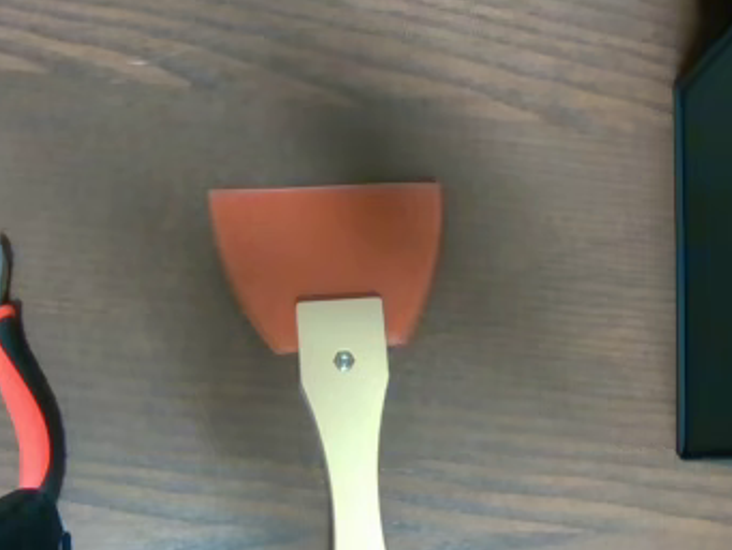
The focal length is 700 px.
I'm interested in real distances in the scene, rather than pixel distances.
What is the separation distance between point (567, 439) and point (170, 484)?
158 millimetres

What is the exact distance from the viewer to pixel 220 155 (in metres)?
0.30

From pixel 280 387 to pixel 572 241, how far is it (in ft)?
0.47

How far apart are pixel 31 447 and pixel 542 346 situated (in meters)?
0.20

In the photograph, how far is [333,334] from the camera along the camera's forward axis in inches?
10.58

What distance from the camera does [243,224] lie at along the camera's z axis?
11.28 inches

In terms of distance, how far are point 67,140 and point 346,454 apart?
174 mm

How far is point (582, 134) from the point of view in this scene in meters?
0.32

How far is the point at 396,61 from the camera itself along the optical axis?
0.32 metres

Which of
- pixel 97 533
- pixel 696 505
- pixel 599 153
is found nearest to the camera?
pixel 97 533

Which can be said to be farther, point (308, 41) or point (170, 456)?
point (308, 41)

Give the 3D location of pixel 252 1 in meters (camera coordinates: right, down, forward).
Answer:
(-0.052, -0.126, 0.326)

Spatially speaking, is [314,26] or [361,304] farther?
[314,26]

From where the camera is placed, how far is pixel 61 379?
0.27 meters

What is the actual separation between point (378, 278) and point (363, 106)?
0.08 meters

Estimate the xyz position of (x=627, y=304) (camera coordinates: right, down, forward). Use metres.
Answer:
(0.116, 0.013, 0.302)

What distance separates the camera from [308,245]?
0.28 metres

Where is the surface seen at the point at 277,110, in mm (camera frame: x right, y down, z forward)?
(-38, -72, 311)

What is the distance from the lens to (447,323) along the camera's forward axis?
0.29 metres

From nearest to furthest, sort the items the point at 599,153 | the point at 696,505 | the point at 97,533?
the point at 97,533
the point at 696,505
the point at 599,153

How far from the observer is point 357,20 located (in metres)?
0.33

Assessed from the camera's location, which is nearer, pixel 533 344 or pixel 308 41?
pixel 533 344

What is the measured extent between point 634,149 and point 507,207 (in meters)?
0.07
